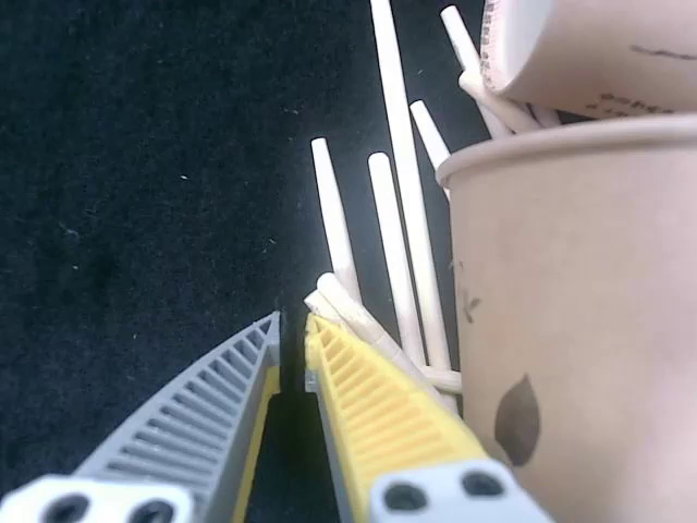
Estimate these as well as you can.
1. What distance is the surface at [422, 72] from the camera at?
14.0 centimeters
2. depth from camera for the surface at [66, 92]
13.2 centimeters
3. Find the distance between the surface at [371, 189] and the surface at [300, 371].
5.3 centimeters
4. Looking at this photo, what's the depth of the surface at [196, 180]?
13.4 centimeters
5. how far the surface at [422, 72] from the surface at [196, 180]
7.0 centimeters
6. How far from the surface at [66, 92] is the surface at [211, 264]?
6.0 centimeters
